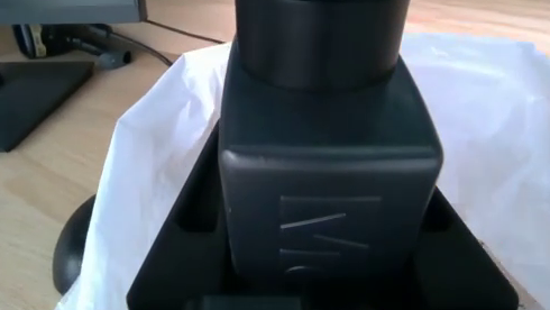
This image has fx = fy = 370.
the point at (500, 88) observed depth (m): 0.17
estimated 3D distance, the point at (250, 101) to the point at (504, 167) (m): 0.17
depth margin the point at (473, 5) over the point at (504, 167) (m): 0.15
